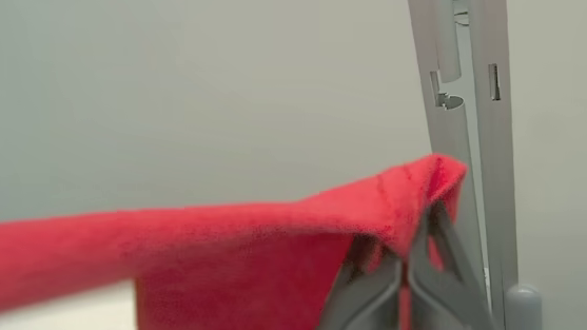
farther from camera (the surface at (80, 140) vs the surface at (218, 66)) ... The surface at (80, 140).
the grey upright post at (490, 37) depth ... 42.3 cm.
